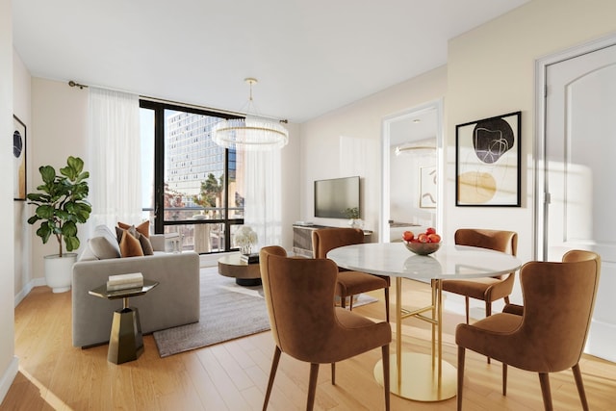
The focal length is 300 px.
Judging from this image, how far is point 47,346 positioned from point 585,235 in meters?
4.26

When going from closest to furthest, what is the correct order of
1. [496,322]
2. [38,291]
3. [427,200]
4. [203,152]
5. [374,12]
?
1. [496,322]
2. [374,12]
3. [38,291]
4. [203,152]
5. [427,200]

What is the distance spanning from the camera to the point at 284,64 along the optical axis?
3.79 meters

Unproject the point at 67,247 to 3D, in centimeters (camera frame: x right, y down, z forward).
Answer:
(-299, 53, 380)

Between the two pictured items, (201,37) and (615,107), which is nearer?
(615,107)

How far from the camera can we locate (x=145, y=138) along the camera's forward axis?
502 cm

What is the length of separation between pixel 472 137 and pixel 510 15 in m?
1.08

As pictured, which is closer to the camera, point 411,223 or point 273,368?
point 273,368

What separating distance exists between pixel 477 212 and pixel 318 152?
12.1ft

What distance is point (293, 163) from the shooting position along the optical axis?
6.57 metres

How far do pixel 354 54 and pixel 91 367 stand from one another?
380 cm

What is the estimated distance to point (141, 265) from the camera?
2.53 meters

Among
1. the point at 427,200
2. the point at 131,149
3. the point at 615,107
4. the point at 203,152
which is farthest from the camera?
the point at 427,200

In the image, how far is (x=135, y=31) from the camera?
3.05 meters

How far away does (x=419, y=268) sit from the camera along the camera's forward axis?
1518mm

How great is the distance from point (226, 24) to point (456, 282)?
3.10 m

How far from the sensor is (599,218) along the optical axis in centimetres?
226

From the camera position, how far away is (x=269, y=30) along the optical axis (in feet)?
10.0

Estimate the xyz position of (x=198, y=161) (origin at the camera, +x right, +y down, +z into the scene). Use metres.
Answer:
(-2.02, -0.82, 5.64)

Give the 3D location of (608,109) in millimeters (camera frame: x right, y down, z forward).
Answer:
(2189, -700, 2219)

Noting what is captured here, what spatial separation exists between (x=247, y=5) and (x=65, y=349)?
10.4ft

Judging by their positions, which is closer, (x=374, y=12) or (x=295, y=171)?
(x=374, y=12)

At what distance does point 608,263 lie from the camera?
2.22 meters
